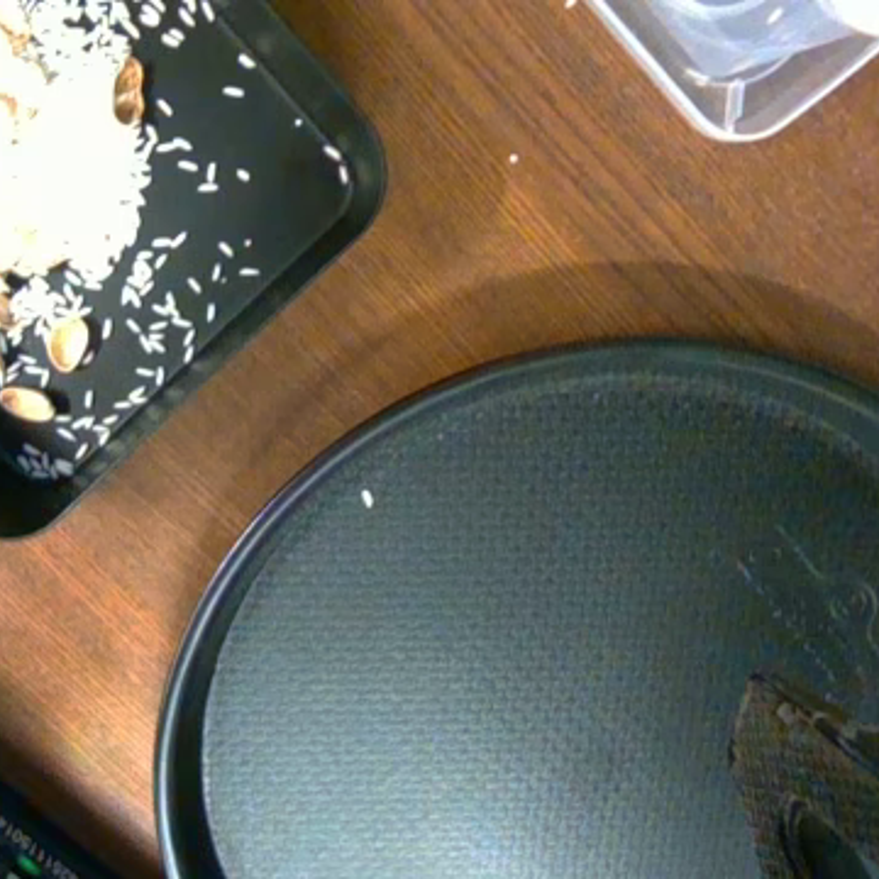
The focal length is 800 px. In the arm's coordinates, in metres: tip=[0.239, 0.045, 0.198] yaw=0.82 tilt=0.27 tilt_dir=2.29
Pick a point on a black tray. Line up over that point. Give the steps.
Black tray: pixel (286, 133)
Going straight down, the gripper lands at: (340, 424)
Gap right in the image: about -0.020 m
Gap up in the image: about 0.105 m
Image right, in the arm's axes = (cos(yaw), sin(yaw)) = (cos(0.82), sin(0.82)) = (0.682, 0.731)
Image up, in the arm's axes = (-sin(yaw), cos(yaw)) = (-0.731, 0.682)
Move = gap right * image right + gap up * image up = -0.020 * (0.682, 0.731) + 0.105 * (-0.731, 0.682) = (-0.090, 0.057) m
Target = tip + move = (0.239, 0.045) + (-0.090, 0.057) = (0.149, 0.102) m
Length of the move = sqrt((-0.090)^2 + 0.057^2) = 0.107 m
Lined up before the move (within 0.02 m)? 0.107 >= 0.02, so no
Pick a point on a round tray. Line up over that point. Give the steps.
Round tray: pixel (628, 523)
Going straight down, the gripper lands at: (340, 424)
Gap right in the image: about 0.114 m
Gap up in the image: about -0.039 m
Image right, in the arm's axes = (cos(yaw), sin(yaw)) = (cos(0.82), sin(0.82)) = (0.682, 0.731)
Image up, in the arm's axes = (-sin(yaw), cos(yaw)) = (-0.731, 0.682)
Move = gap right * image right + gap up * image up = 0.114 * (0.682, 0.731) + (-0.039) * (-0.731, 0.682) = (0.106, 0.057) m
Target = tip + move = (0.239, 0.045) + (0.106, 0.057) = (0.345, 0.102) m
Length of the move = sqrt(0.106^2 + 0.057^2) = 0.120 m
Lined up before the move (within 0.02 m)? 0.120 >= 0.02, so no
